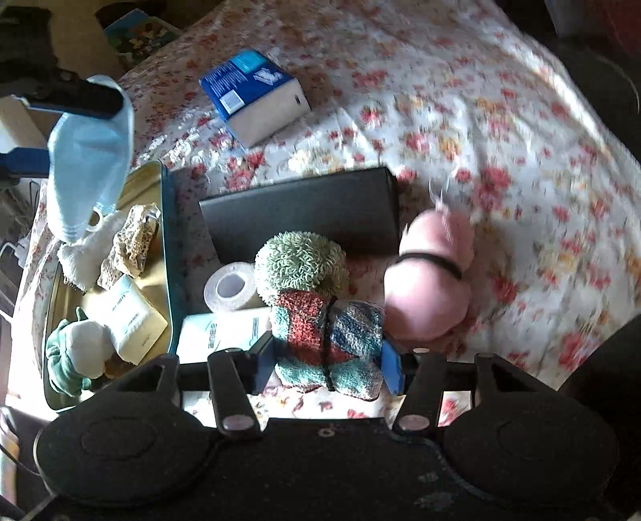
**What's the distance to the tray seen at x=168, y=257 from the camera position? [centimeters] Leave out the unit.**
26

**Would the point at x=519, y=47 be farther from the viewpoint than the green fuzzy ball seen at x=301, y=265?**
yes

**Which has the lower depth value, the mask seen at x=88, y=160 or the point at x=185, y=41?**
mask seen at x=88, y=160

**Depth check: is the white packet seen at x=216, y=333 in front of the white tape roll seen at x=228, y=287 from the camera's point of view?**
yes

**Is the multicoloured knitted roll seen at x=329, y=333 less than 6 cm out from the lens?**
no

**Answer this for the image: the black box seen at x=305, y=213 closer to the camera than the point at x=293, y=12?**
yes

